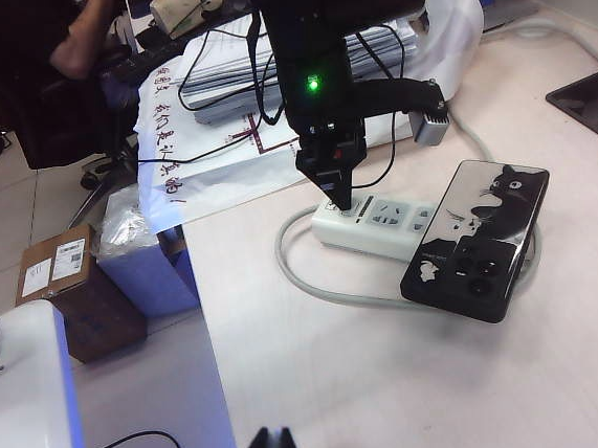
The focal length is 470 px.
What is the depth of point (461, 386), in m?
0.363
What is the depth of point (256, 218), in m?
0.547
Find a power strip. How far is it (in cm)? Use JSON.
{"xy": [382, 226], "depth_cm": 44.4}
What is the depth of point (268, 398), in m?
0.393
